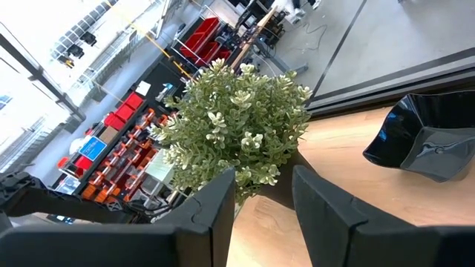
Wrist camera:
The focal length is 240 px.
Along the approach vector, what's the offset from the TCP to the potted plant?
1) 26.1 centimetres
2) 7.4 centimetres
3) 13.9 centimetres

3

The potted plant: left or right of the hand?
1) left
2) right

1

